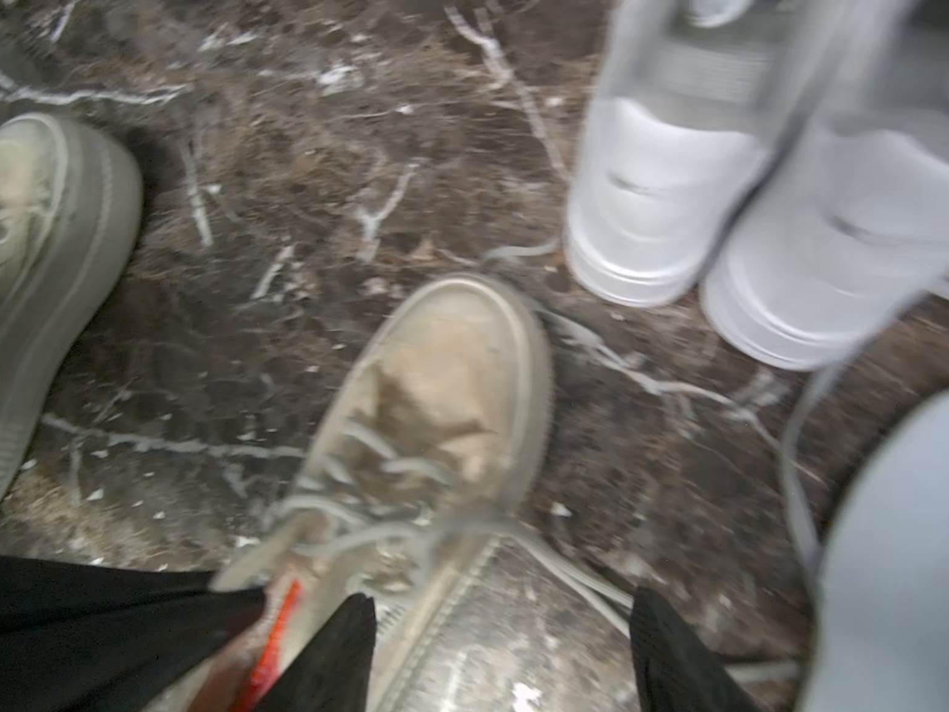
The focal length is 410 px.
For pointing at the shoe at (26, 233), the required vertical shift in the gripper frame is up.
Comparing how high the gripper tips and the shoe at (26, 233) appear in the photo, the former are lower.
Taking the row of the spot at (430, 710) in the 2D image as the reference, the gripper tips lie above it.
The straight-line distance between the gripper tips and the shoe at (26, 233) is 32.5cm.
